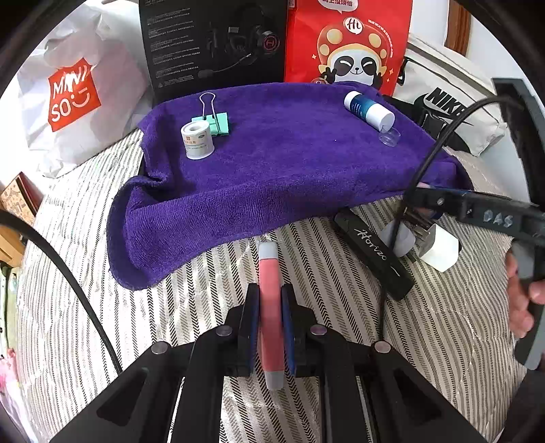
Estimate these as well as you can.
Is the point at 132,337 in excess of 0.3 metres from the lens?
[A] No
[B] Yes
A
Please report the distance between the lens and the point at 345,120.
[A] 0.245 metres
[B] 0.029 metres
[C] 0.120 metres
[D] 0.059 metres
A
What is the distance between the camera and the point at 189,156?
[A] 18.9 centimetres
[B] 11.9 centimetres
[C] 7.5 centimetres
A
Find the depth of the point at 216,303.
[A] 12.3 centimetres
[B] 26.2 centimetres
A
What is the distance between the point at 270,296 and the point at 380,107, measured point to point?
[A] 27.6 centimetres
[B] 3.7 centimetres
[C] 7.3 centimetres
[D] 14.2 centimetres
A
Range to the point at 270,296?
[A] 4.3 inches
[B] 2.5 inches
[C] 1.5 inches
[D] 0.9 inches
A
